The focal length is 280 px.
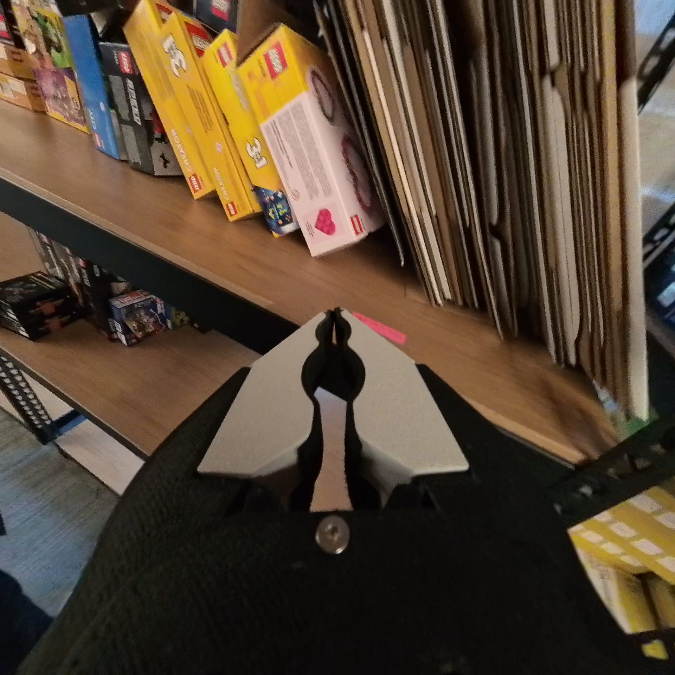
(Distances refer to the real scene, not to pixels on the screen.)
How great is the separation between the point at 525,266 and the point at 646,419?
13.9 centimetres

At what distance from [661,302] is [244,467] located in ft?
1.05

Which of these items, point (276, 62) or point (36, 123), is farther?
point (36, 123)

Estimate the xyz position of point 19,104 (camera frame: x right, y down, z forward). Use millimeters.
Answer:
(-630, -461, 561)

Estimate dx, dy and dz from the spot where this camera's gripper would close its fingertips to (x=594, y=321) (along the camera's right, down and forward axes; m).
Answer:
(0.194, 0.001, 0.059)

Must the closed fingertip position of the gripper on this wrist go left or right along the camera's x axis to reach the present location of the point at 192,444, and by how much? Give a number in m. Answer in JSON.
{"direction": "left", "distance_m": 0.035}

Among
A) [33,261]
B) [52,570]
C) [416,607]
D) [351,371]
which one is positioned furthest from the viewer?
[33,261]

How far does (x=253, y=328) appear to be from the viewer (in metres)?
0.26

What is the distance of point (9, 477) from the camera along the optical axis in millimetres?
1060

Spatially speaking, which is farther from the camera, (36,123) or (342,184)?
(36,123)

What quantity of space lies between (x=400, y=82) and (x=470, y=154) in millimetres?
76

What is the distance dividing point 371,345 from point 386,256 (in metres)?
0.31

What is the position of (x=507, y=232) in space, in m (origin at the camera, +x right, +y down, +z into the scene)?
(0.140, -0.086, 0.234)

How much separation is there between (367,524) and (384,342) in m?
0.07

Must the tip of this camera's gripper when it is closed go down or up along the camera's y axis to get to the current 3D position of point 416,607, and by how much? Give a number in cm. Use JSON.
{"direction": "down", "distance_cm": 5.3}

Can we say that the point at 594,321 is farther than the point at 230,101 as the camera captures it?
No

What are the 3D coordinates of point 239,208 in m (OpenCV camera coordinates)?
(-0.121, -0.158, 0.348)

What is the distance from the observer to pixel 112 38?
351mm

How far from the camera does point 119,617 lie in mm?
41

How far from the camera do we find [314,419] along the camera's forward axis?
0.253 ft

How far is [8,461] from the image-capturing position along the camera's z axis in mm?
1099

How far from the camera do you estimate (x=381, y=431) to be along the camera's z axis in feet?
0.24

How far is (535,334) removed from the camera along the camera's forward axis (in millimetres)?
303

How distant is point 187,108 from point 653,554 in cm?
89.1

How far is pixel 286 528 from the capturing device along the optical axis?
51 millimetres

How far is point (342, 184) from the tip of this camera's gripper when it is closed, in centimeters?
19.7

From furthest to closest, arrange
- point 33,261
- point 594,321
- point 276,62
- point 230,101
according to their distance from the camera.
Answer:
point 33,261 → point 230,101 → point 276,62 → point 594,321
